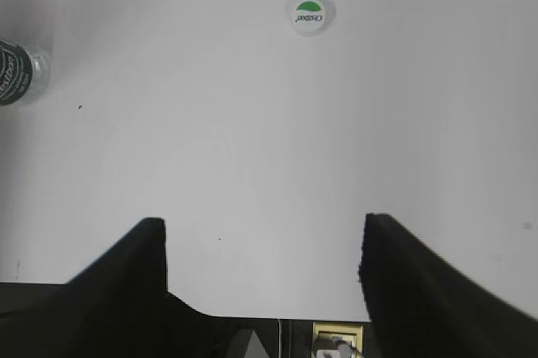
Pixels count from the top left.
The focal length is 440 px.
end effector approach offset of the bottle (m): 0.285
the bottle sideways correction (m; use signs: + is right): -0.212
